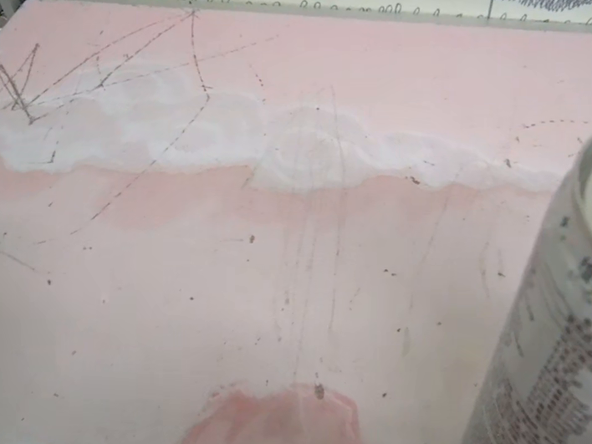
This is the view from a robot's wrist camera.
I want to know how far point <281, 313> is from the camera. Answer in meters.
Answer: 0.266
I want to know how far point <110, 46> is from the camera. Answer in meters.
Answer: 0.412
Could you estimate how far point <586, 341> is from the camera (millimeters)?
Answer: 104
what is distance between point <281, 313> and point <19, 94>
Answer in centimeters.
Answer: 23.3
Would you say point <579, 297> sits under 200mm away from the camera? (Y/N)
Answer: Y.
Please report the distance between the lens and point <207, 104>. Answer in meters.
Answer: 0.366
